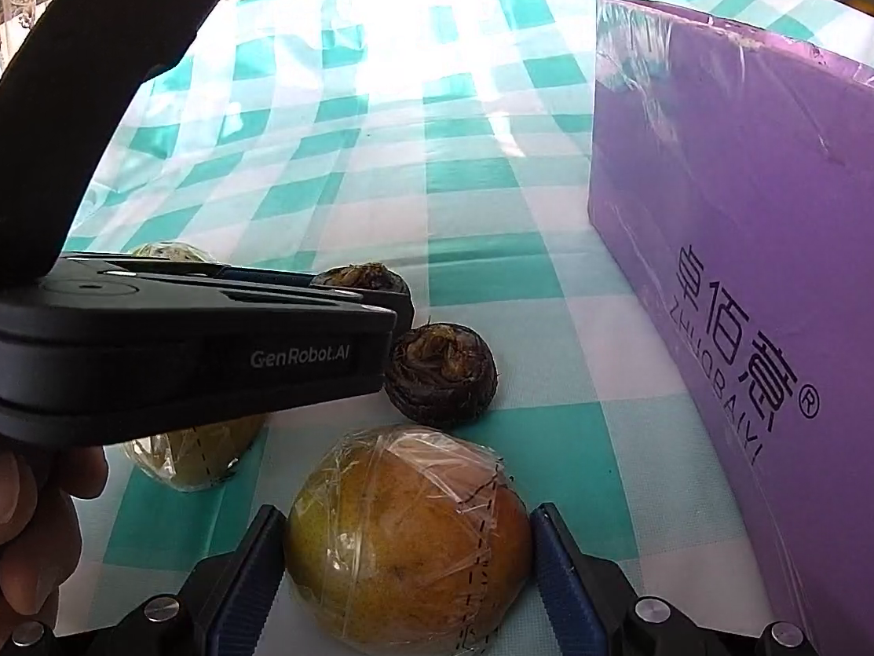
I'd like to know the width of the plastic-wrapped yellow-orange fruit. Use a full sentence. For the plastic-wrapped yellow-orange fruit, the width is 5.8 centimetres.
